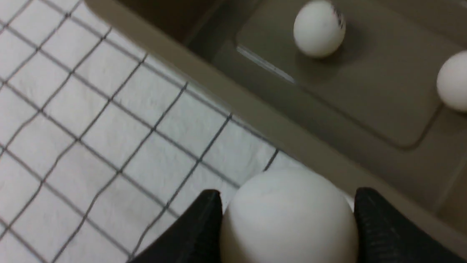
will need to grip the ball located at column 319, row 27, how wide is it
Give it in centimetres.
Approximately 4.1 cm.
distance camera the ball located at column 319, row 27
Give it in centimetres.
The depth is 27.7 cm.
